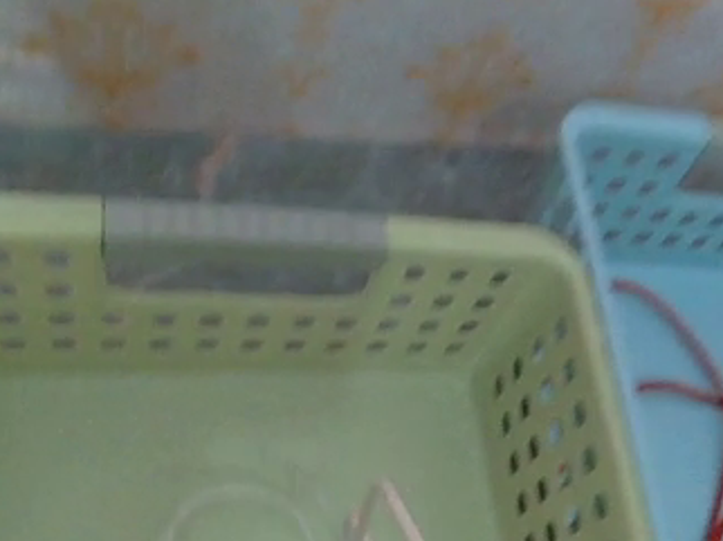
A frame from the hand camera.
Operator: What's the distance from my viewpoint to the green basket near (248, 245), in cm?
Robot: About 25.7 centimetres from the camera.
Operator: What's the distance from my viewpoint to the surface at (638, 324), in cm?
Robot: That's 37.5 centimetres.
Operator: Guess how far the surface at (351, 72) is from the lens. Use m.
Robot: 0.369 metres.
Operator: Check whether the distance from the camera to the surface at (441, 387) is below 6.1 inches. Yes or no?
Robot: No.
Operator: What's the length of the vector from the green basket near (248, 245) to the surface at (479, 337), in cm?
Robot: Close to 10.1 centimetres.
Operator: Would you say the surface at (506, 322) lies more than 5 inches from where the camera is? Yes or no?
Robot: Yes.
